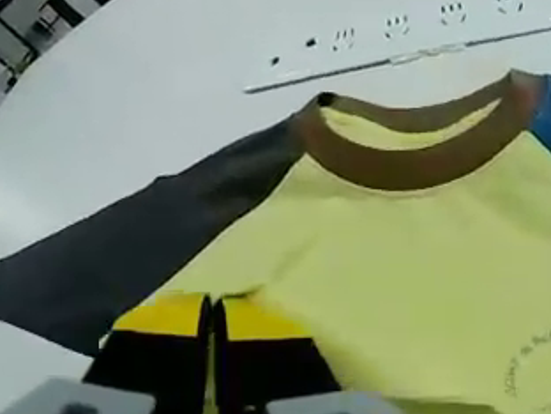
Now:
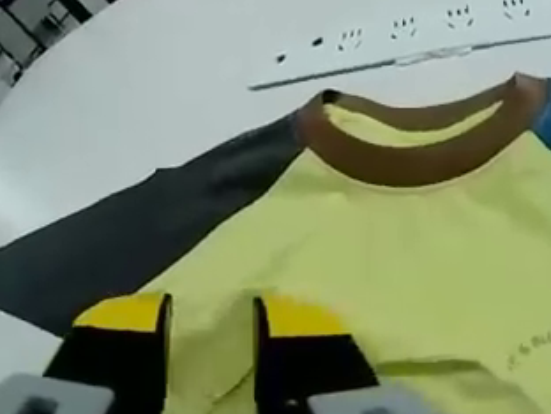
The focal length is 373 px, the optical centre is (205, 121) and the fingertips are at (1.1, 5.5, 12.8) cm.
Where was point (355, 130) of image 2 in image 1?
[353, 133]
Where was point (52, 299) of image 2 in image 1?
[58, 310]
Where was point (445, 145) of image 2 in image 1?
[443, 147]
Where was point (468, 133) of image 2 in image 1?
[466, 134]
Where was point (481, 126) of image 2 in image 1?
[478, 126]
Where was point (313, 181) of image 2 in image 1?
[312, 186]
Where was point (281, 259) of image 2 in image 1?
[282, 266]
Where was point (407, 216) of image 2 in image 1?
[407, 219]
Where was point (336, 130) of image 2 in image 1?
[333, 134]
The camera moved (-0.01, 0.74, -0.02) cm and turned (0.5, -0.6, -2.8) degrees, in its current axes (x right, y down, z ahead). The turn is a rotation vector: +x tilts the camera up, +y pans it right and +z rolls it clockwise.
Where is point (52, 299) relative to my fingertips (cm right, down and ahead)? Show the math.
Match in image 1: (58, 310)
Lens distortion: too large to triangulate
Depth by eye ~ 27.5 cm
Right of the camera ~ -13.2 cm
Down from the camera ~ 15.3 cm
From the fingertips = (right, down, depth) - fingertips = (-13.2, 15.3, 27.5) - (1.1, 5.5, 12.8) = (-14.3, 9.8, 14.7) cm
If I closed now, would that point be between the fingertips? no
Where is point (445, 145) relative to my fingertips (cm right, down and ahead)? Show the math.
Match in image 1: (443, 147)
Lens distortion: too large to triangulate
Depth by eye ~ 14.3 cm
Right of the camera ~ 10.8 cm
Down from the camera ~ 1.1 cm
From the fingertips = (right, down, depth) - fingertips = (10.8, 1.1, 14.3) - (1.1, 5.5, 12.8) = (9.7, -4.4, 1.5) cm
If I closed now, would that point be between the fingertips? no
